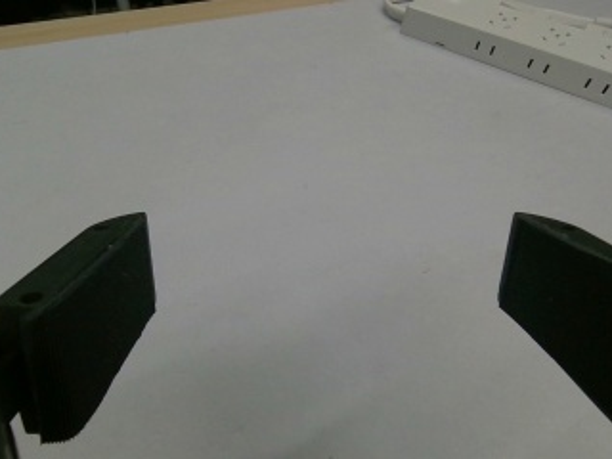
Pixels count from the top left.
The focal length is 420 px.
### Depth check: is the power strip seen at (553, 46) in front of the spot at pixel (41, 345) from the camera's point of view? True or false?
false

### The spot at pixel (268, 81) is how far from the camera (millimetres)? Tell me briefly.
The camera is separated from the spot at pixel (268, 81) by 303 mm.

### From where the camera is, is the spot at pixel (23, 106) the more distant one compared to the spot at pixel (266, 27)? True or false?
false

